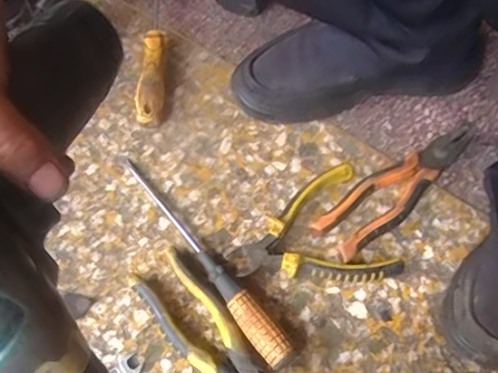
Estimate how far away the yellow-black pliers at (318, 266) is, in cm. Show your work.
Opposite edges: (228, 263), (403, 263)
True size across the view ≈ 16.3 cm
Size in the image = 403 - 228 = 175 px
Focal length ≈ 540 px
Distance = focal length × true size / size in the image = 540 × 16.3 / 175 = 50.3 cm
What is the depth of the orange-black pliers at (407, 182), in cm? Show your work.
Opposite edges: (338, 249), (471, 131)
True size across the view ≈ 17.2 cm
Size in the image = √((471 - 338)² + (249 - 131)²) = 178 px
Distance = focal length × true size / size in the image = 540 × 17.2 / 178 = 52.2 cm
